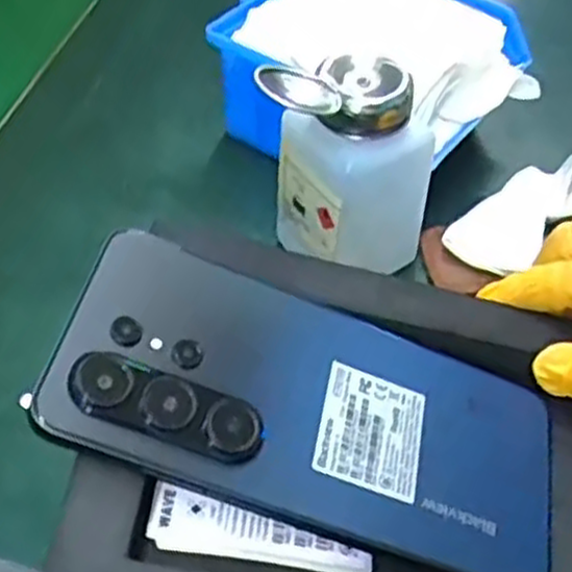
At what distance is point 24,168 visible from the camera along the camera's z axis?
17.21 inches

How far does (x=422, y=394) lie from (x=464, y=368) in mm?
23

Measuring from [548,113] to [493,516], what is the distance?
0.26 m

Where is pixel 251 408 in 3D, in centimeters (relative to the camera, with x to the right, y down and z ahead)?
(-1.1, 3.8, 25.5)

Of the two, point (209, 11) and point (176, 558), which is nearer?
point (176, 558)

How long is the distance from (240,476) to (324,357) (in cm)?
5.3

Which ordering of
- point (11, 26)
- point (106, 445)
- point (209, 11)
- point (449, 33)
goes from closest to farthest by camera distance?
point (106, 445)
point (449, 33)
point (209, 11)
point (11, 26)

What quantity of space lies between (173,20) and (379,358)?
1.293 feet

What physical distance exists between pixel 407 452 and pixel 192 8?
442 millimetres

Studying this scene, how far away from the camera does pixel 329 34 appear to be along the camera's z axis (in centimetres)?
51.1

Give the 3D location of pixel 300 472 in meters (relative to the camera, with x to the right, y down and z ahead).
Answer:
(0.005, 0.057, 0.252)

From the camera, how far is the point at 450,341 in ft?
0.98

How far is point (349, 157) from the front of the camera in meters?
0.32

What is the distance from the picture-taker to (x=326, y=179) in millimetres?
332

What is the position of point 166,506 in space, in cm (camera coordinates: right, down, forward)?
(-3.7, 6.9, 26.0)

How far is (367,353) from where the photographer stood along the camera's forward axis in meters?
0.28

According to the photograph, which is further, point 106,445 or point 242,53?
point 242,53

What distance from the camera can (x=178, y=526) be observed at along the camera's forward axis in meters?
0.26

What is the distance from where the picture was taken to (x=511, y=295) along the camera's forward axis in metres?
0.31

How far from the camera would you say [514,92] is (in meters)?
0.42

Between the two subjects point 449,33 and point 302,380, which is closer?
point 302,380

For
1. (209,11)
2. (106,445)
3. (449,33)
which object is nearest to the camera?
(106,445)

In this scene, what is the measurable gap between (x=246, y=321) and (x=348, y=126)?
0.314 ft
